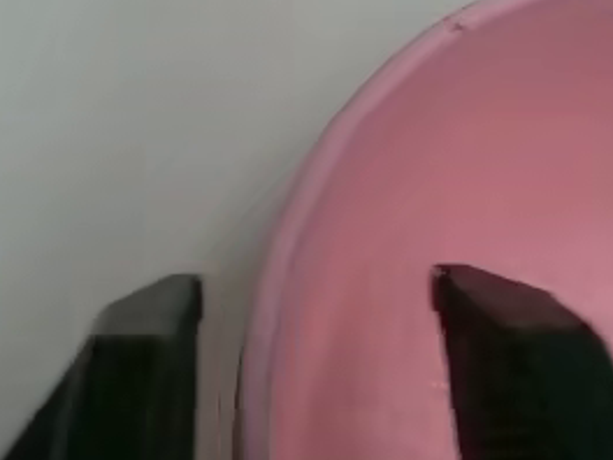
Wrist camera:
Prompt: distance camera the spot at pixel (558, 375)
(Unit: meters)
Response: The depth is 0.072 m.

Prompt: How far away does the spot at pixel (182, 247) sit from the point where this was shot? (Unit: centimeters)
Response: I'd estimate 15.7 cm.

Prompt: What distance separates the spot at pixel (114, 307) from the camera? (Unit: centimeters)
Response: It's 8.6 cm away.

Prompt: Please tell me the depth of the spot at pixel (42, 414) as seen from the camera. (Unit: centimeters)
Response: Roughly 7.1 cm.

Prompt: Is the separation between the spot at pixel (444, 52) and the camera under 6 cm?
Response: No.

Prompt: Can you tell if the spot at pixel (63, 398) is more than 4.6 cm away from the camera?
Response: Yes.

